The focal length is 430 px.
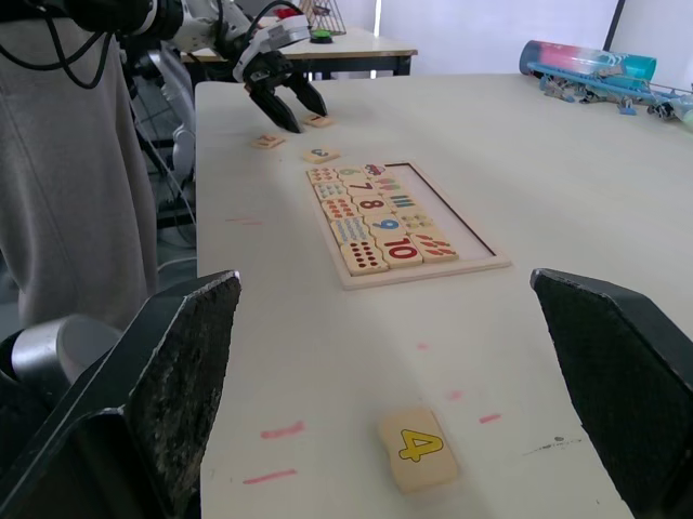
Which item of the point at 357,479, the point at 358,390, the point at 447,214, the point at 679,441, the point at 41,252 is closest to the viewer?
the point at 679,441

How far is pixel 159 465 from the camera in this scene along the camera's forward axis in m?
0.06

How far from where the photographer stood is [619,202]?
0.40 m

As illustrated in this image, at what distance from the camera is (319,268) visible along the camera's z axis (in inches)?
12.29

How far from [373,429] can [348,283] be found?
11.1 cm

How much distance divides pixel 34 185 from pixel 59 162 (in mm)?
48

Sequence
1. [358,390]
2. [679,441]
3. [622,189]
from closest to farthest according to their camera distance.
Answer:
[679,441], [358,390], [622,189]

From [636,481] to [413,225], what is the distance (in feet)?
0.96

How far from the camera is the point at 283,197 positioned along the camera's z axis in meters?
0.41

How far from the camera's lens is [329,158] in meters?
0.48

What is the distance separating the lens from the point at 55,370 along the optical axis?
36.4 cm

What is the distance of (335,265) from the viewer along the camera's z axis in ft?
1.03

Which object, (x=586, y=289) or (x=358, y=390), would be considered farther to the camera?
(x=358, y=390)

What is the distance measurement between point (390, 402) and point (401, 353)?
1.40 inches

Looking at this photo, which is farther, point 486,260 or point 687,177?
point 687,177

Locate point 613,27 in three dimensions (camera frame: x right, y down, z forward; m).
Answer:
(0.578, -0.497, 0.901)

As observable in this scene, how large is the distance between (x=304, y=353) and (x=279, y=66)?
0.42 meters

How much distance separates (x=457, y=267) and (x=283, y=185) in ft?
0.66

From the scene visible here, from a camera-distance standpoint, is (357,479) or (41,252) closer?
(357,479)

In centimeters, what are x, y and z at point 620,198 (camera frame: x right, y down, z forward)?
(26.8, -5.8, 40.9)

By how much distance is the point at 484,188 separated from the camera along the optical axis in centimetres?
42.2

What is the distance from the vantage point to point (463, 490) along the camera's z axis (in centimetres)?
18.1

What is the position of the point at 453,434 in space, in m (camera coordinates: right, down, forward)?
(0.052, 0.085, 0.203)
